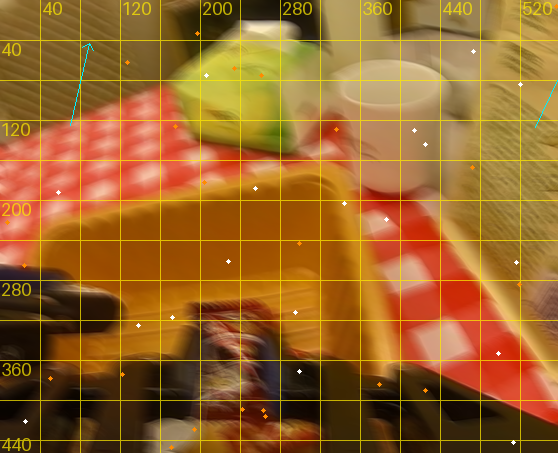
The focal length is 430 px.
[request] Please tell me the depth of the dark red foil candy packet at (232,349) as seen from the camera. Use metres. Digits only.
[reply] 0.13
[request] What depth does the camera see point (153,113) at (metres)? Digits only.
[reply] 0.55
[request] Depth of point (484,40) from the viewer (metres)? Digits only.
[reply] 0.54
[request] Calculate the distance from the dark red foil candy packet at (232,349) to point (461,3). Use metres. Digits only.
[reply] 1.20
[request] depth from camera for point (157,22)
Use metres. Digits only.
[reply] 1.21
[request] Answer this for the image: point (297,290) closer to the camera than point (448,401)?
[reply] No
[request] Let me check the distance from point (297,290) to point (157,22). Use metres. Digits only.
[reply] 1.22
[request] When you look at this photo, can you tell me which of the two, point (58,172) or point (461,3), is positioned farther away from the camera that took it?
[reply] point (461,3)
